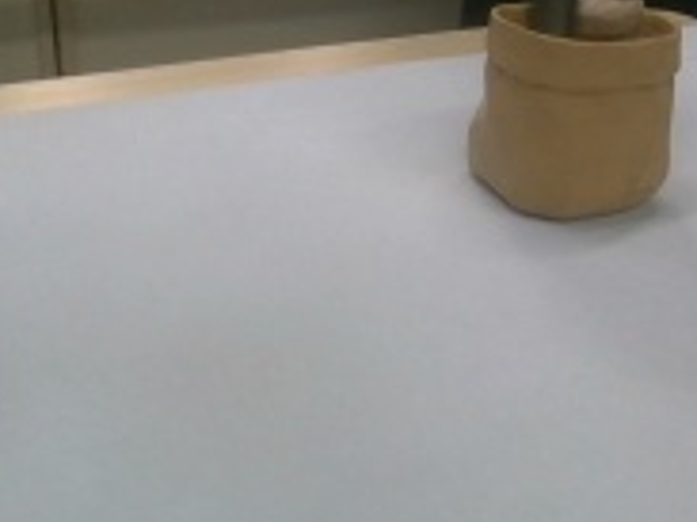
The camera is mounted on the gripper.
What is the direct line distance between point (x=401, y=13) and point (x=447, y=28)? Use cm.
14
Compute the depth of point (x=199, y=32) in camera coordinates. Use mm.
1583
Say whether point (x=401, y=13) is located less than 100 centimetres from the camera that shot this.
No.
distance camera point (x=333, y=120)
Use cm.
42
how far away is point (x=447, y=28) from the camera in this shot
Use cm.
189
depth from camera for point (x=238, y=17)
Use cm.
160
